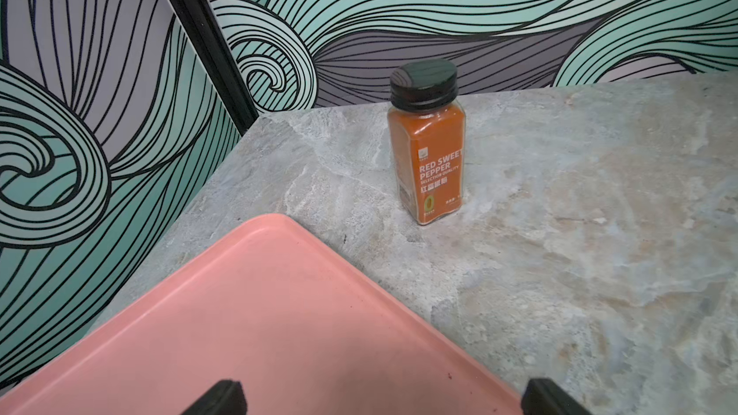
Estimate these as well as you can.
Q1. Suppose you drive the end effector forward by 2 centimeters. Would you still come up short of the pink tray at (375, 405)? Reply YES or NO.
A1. YES

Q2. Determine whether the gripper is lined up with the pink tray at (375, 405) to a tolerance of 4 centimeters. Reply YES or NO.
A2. NO

